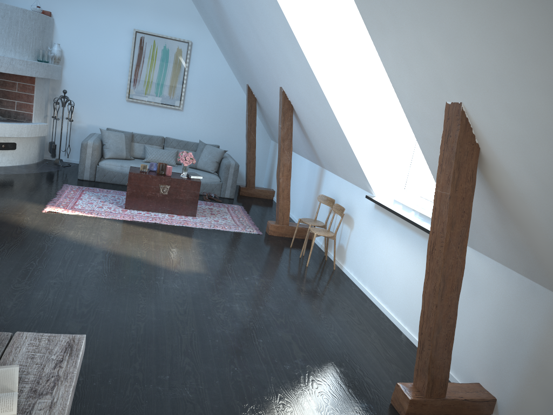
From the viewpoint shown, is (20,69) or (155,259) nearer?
(155,259)

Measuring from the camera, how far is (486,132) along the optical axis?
7.84 feet

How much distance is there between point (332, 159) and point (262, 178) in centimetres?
380

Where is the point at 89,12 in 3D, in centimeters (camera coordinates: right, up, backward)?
(-305, 319, -784)

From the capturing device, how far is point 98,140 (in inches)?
293

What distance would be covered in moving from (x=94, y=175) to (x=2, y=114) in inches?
69.3

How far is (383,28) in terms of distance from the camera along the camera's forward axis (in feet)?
8.96

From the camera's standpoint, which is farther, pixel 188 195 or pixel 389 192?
pixel 188 195

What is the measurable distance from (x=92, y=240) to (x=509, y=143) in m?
3.99

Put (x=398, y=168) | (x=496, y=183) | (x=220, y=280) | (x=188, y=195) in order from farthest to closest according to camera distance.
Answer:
(x=188, y=195) > (x=398, y=168) > (x=220, y=280) > (x=496, y=183)

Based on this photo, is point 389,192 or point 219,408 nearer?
point 219,408

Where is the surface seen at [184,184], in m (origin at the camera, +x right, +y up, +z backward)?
(-1.20, 0.30, -6.26)

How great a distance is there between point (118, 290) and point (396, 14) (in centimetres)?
287

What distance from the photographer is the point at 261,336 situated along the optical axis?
356 centimetres

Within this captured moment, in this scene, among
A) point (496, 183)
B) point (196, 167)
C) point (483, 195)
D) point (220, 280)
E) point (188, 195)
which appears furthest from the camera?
point (196, 167)

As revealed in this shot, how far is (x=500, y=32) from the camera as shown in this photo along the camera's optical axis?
189 cm

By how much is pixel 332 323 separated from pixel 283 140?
2.69 meters

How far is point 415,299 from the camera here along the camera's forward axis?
3.99m

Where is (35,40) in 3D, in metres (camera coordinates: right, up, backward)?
(-3.65, 2.53, -7.25)

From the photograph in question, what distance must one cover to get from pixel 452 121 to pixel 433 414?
1.75m

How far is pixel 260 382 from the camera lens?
2.99 m

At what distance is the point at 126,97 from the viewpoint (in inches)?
325

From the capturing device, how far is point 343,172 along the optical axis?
5.47 m
